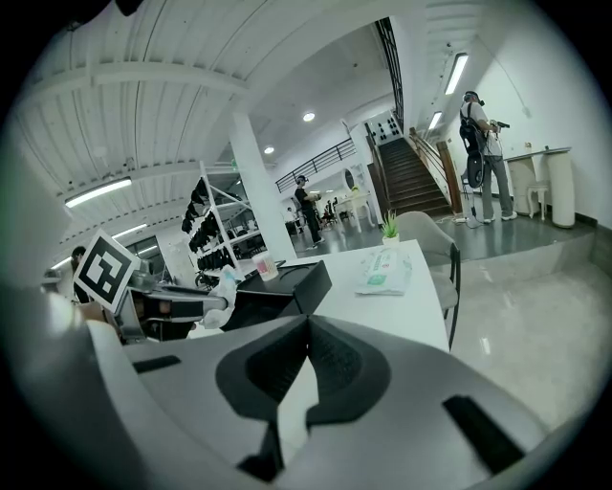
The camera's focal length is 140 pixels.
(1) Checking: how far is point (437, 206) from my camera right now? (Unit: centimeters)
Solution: About 240.1 cm.
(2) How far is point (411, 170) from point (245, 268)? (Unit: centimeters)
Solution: It's about 459.2 cm.
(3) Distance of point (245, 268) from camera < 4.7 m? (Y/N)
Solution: Y.
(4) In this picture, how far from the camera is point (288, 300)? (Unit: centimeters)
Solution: It's about 28.9 cm away.
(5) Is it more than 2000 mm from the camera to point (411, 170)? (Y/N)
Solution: Y.
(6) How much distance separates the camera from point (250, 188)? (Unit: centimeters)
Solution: Roughly 166.0 cm from the viewpoint.
